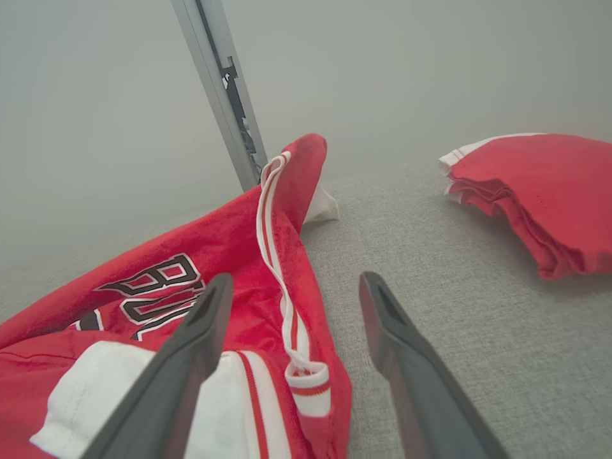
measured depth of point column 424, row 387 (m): 0.069
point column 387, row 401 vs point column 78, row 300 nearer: point column 387, row 401
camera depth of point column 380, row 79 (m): 0.591
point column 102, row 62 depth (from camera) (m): 0.522
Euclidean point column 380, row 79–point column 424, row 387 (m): 0.619
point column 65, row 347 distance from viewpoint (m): 0.192
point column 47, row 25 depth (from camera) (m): 0.481
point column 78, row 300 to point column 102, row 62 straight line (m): 0.500
